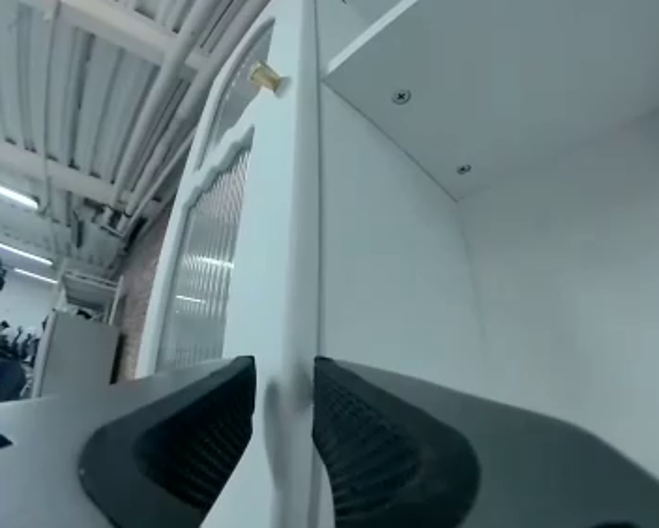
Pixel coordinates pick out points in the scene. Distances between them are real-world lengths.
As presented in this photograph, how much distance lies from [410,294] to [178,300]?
22.2 cm

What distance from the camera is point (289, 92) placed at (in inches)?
6.63

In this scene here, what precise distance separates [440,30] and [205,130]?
37.3cm

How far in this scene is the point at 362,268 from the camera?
0.515 ft

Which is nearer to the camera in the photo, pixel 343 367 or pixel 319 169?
pixel 343 367

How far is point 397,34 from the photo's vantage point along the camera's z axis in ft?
0.489

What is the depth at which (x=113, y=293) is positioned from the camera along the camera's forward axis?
2.451 metres

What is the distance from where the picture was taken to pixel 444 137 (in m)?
0.241

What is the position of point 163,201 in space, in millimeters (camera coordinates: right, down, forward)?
(-1402, -506, 2096)

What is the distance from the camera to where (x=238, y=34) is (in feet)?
2.767

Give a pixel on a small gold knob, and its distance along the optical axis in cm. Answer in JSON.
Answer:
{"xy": [264, 81], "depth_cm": 18.2}

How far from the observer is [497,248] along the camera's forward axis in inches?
11.65

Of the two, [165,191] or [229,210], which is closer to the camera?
[229,210]

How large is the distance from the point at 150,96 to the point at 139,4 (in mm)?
551

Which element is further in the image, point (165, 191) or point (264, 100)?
point (165, 191)

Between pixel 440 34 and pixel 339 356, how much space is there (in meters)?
0.204

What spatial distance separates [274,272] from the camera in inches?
5.05

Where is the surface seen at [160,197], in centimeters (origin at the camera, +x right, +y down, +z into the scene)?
(-140.5, -52.7, 203.9)
